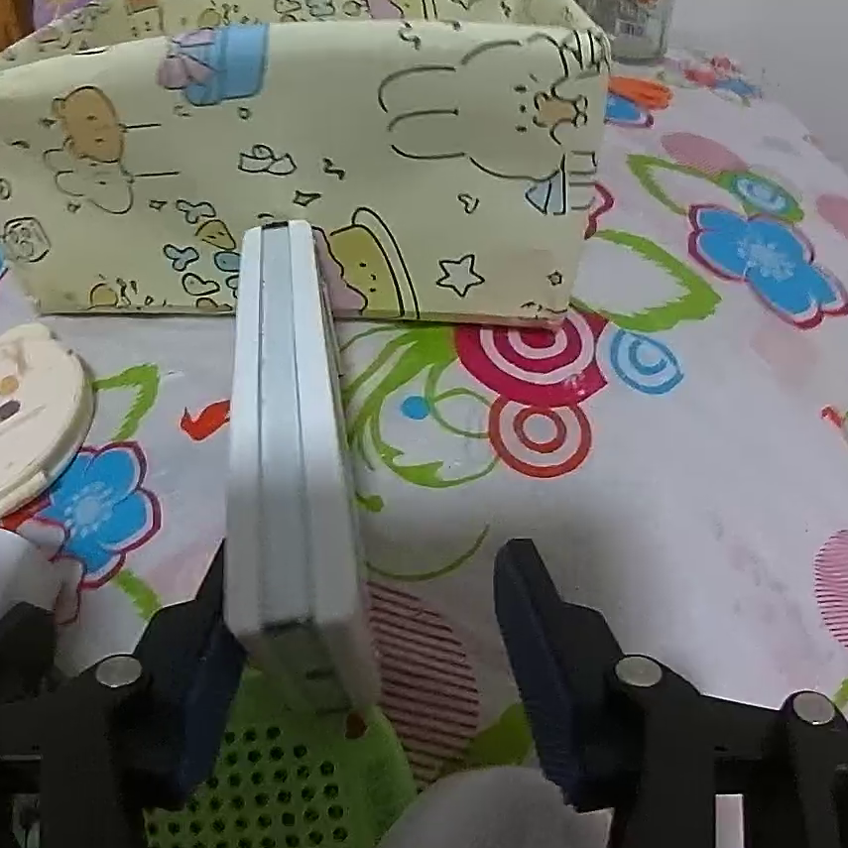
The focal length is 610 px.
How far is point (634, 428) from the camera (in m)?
0.17
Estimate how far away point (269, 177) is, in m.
0.16
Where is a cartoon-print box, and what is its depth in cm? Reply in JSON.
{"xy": [281, 157], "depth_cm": 15.5}
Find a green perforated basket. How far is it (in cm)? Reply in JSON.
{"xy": [273, 822], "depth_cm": 9.8}
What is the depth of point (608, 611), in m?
0.13
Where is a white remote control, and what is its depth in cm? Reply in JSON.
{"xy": [292, 465], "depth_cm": 10.2}
